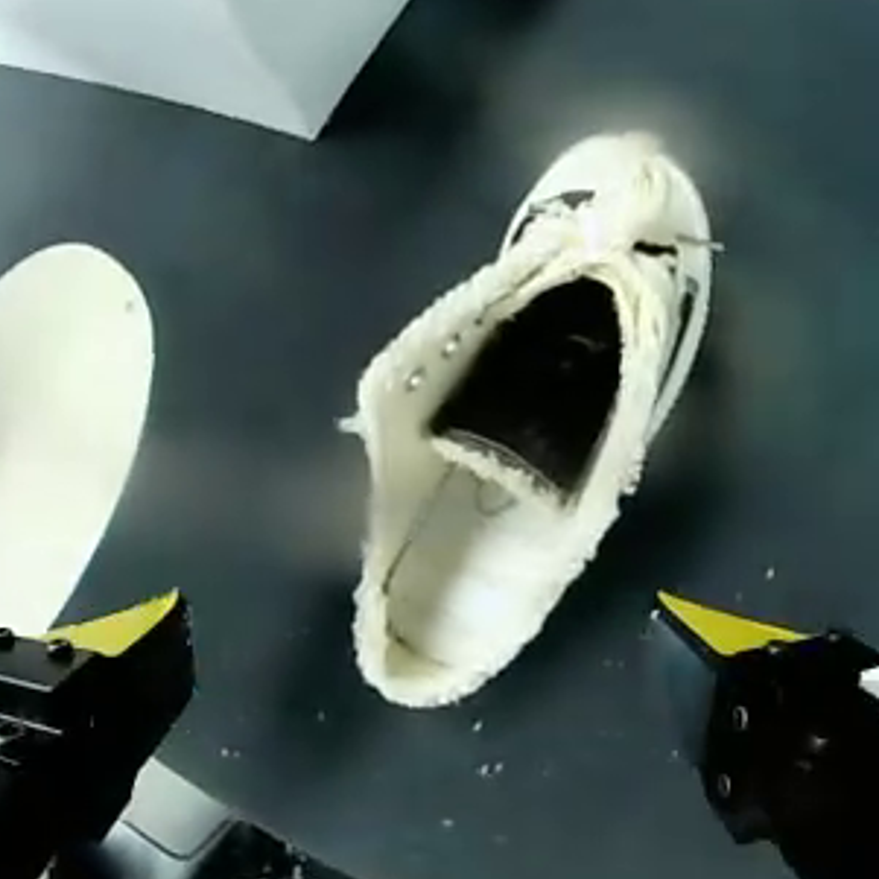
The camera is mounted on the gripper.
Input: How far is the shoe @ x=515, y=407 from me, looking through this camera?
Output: Roughly 9.1 inches.
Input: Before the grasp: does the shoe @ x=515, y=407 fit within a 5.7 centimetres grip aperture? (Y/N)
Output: N
